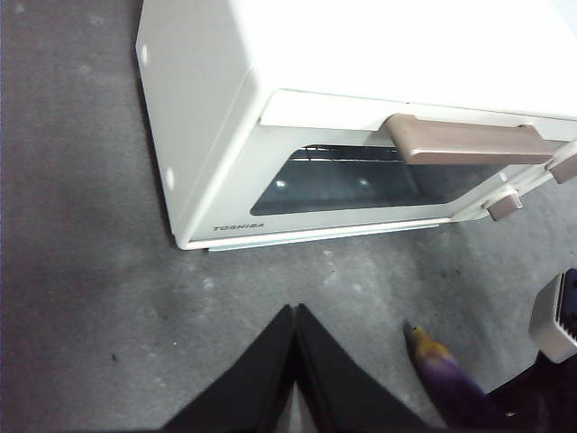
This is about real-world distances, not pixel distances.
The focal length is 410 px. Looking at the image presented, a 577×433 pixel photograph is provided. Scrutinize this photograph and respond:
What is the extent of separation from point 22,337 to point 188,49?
0.684 feet

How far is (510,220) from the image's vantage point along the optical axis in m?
0.57

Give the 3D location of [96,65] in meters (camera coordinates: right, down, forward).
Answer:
(-0.188, -0.143, 0.389)

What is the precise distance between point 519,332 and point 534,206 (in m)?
0.23

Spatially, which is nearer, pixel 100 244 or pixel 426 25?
pixel 426 25

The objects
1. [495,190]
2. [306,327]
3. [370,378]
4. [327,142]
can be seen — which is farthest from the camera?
[495,190]

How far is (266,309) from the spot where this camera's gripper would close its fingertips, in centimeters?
22.8

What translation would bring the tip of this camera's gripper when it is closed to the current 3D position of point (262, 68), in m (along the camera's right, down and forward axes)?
(-0.015, -0.092, 0.048)

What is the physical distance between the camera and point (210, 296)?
0.33m

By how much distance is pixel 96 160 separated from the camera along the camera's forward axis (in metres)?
0.34

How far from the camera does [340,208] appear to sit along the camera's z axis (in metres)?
0.34

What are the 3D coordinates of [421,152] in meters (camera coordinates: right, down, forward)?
(0.065, -0.033, 0.211)

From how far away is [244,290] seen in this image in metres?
0.34

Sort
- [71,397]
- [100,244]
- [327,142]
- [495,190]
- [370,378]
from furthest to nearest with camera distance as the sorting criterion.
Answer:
1. [495,190]
2. [100,244]
3. [71,397]
4. [327,142]
5. [370,378]

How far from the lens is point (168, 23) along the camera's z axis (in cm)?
27.8

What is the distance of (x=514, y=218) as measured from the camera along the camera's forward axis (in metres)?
0.57

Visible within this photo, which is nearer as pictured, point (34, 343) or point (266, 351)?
point (266, 351)

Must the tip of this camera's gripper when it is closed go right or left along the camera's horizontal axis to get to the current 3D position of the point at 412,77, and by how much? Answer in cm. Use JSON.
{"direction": "right", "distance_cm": 6.0}

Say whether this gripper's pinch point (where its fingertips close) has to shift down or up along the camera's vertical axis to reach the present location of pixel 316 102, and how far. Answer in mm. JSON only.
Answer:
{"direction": "up", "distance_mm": 83}

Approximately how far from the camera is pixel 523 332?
46.8 cm

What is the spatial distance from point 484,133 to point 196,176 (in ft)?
0.58

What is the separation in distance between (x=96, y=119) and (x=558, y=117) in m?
0.37

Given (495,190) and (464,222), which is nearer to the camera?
(495,190)

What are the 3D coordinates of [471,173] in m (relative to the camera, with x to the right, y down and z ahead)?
(0.160, -0.040, 0.374)

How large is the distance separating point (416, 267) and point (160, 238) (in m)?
0.27

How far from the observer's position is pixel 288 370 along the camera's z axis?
0.329ft

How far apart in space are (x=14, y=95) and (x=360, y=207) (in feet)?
0.99
